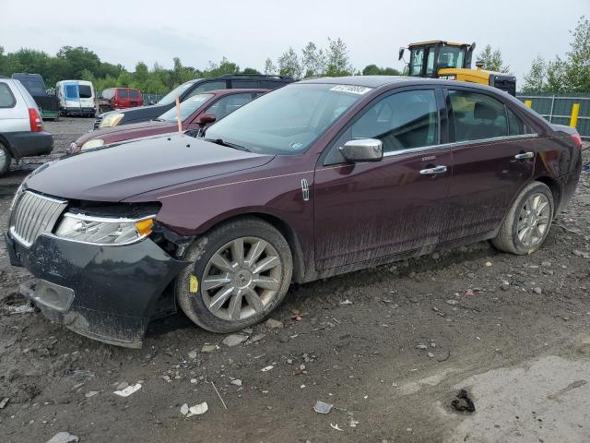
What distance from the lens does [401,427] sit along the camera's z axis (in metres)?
2.54

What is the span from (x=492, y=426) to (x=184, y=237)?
196 cm

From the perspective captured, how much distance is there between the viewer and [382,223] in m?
3.87

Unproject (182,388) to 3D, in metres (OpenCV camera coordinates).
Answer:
(-0.64, 0.94, 2.85)

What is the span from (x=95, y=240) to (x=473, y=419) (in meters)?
2.27

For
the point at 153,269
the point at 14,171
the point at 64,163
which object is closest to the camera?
the point at 153,269

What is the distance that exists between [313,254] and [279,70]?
153 feet

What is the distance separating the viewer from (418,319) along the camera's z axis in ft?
12.2

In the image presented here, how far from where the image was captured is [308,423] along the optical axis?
2.56 meters

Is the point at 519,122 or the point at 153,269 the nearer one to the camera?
the point at 153,269

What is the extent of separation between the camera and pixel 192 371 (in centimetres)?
301

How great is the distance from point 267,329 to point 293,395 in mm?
780

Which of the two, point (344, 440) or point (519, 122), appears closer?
point (344, 440)

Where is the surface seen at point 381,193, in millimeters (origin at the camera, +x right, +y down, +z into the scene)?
(646, -211, 3795)

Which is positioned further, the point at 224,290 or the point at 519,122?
the point at 519,122

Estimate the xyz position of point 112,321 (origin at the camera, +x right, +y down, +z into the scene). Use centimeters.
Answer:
(-106, 58, 294)

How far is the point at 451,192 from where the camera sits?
4.20 meters

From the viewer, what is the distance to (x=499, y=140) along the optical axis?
457 centimetres

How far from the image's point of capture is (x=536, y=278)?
4.55 metres

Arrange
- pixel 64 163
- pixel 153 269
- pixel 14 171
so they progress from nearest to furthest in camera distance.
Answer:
1. pixel 153 269
2. pixel 64 163
3. pixel 14 171

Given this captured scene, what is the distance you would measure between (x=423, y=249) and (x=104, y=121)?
23.7ft

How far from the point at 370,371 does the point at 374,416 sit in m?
0.44

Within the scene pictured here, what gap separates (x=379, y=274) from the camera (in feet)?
14.8
